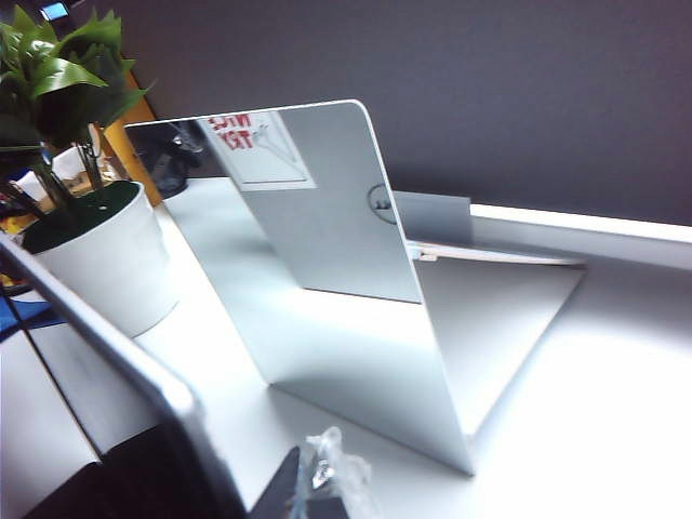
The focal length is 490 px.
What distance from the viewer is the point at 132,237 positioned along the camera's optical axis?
1.678ft

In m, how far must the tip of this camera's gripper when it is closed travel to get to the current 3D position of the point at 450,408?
0.206

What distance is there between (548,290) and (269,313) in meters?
0.234

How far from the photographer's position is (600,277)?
41.7 cm

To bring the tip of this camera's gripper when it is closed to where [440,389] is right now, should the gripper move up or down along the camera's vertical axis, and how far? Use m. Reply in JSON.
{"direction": "down", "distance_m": 0.038}

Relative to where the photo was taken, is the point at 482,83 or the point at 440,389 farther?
the point at 482,83

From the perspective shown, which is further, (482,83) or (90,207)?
(90,207)

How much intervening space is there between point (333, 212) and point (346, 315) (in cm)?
7.6

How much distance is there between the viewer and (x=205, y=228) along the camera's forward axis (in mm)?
333

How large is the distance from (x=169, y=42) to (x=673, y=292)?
29.86 inches

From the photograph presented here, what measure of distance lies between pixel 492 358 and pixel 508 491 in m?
0.104

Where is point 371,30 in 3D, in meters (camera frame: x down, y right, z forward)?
(-0.227, 0.019, 0.493)

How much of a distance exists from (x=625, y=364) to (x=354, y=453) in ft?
0.647

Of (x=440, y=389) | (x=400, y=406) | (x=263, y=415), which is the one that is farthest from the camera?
(x=263, y=415)

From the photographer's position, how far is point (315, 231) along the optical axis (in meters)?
0.265

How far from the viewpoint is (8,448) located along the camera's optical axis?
44.2cm

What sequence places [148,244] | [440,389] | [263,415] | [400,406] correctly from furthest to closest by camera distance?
[148,244] → [263,415] → [400,406] → [440,389]

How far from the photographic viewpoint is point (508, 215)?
513mm

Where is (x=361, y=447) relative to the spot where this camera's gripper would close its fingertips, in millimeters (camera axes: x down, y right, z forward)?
(96, 16, 251)

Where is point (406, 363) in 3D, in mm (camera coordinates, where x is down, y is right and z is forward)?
(62, 31, 286)

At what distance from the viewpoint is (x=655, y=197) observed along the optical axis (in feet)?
1.283

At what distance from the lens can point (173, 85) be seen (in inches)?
33.33

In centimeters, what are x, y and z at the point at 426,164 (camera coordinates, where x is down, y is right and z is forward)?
(-10.4, 8.3, 55.0)

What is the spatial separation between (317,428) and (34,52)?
409 mm

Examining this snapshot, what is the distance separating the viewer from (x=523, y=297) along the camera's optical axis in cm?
41.8

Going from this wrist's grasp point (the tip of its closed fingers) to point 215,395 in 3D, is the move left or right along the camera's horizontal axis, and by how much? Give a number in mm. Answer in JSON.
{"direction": "left", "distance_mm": 112}

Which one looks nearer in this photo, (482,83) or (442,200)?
(482,83)
